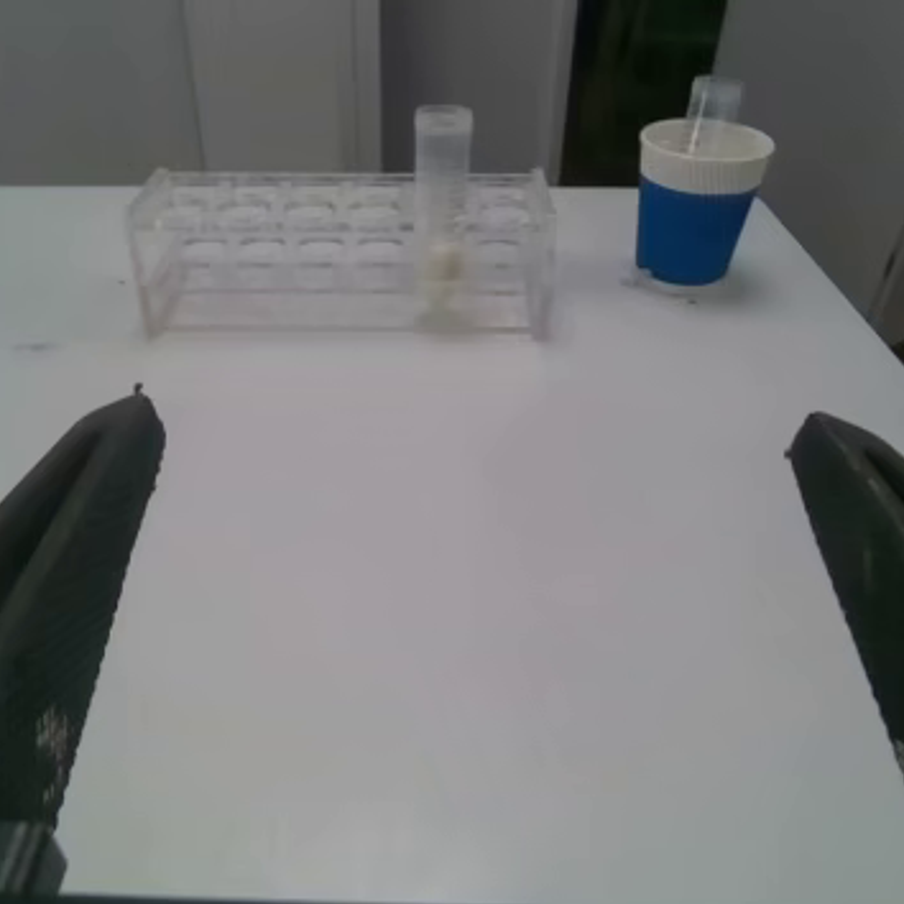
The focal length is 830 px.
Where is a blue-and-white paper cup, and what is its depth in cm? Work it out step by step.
Position in the image: (700, 187)
Edge pixels: (700, 283), (706, 151)
Span in the image = sqrt((706 - 700)^2 + (283 - 151)^2) = 132 px
Physical span: about 8.2 cm
Depth = focal length * physical span / span in the image = 830 * 8.2 / 132 = 51.6 cm
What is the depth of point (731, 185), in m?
0.48
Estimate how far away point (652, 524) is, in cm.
36.0
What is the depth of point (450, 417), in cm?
42.3
